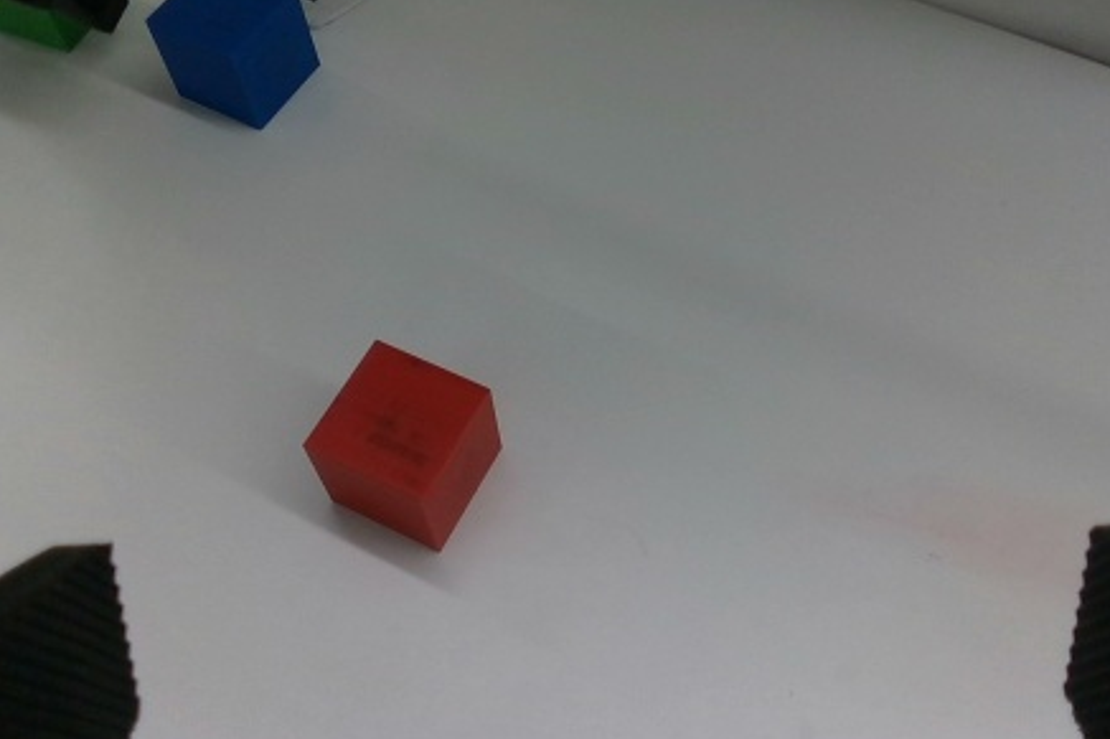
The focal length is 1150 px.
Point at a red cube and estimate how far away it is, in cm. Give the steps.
Position in the image: (400, 445)
Edges: (330, 405), (480, 480)
Size in the image = sqrt((480 - 330)^2 + (480 - 405)^2) = 168 px
Physical size ≈ 6.4 cm
Depth = focal length * physical size / size in the image = 1150 * 6.4 / 168 = 43.8 cm
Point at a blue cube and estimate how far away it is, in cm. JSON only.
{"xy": [229, 31], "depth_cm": 51.4}
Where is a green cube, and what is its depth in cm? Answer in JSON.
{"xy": [16, 19], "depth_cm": 56.9}
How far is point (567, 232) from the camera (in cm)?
51.2
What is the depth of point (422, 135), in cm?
54.4
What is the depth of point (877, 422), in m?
0.46
